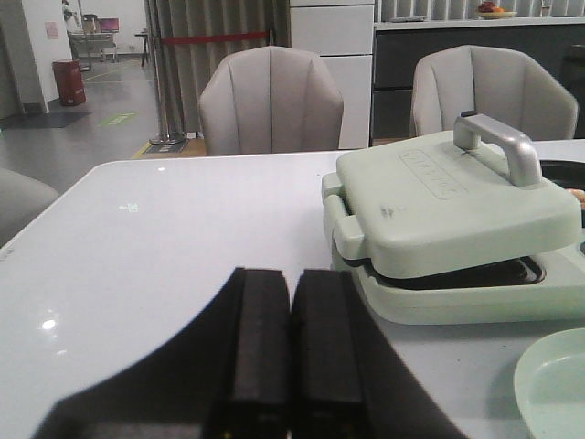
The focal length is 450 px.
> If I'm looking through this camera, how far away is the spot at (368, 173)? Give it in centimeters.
The range from the camera to the spot at (368, 173) is 48.2 cm.
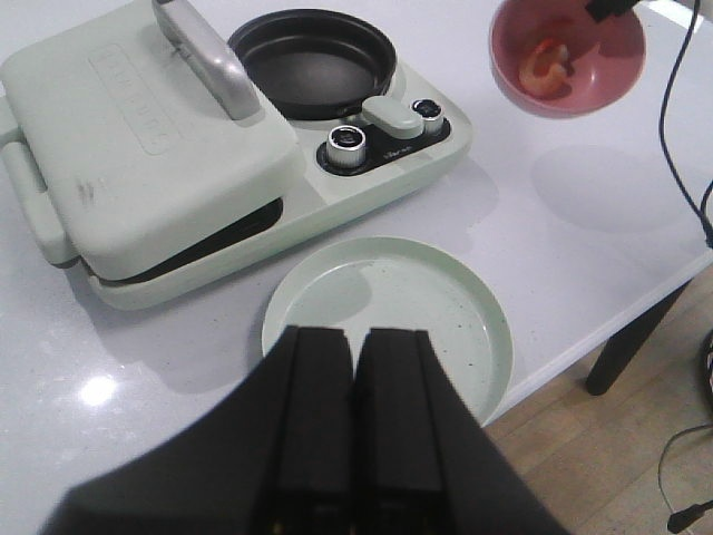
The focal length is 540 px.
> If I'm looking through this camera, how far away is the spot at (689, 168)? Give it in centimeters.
The range from the camera to the spot at (689, 168) is 56.8 cm.
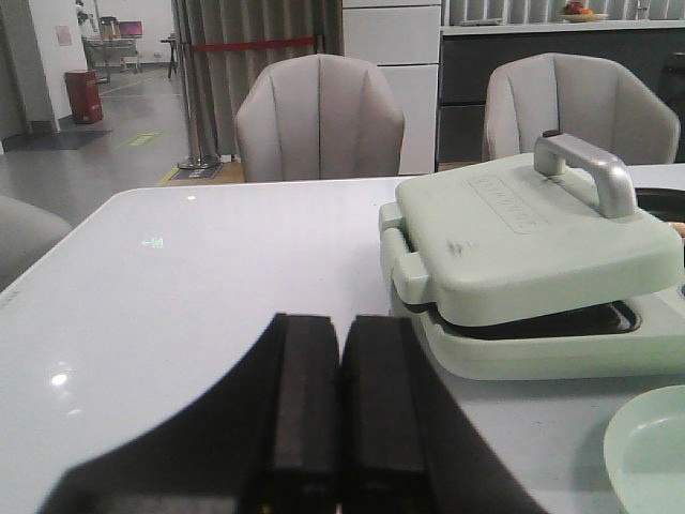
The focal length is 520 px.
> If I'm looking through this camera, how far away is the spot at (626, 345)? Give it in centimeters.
The range from the camera to the spot at (626, 345) is 35.6 cm.
